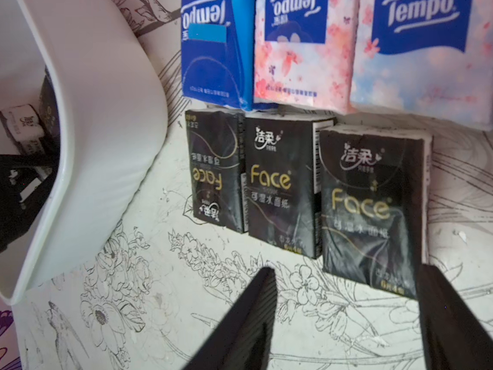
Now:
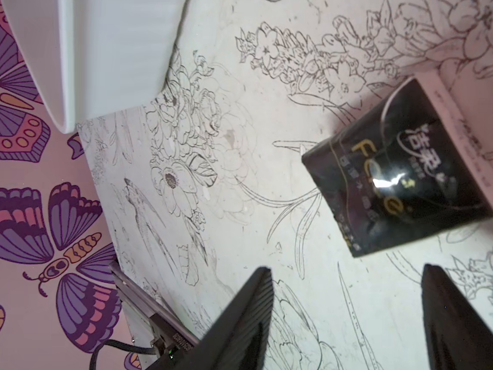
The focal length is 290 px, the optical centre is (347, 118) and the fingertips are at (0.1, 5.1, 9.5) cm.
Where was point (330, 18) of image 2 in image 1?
[230, 250]
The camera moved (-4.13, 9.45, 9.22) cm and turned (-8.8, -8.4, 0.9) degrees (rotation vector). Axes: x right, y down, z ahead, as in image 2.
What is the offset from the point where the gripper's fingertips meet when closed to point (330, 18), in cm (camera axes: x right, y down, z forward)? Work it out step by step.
Match in image 1: (230, 250)
Lens distortion: small, but non-square pixels can throw off triangulation
Depth ≈ 12.8 cm
Right of the camera ≈ -0.7 cm
Down from the camera ≈ -4.1 cm
From the fingertips = (right, down, depth) − fingertips = (-0.7, -4.1, 12.8) − (0.1, 5.1, 9.5) = (-0.8, -9.2, 3.3) cm
Between the fingers? no
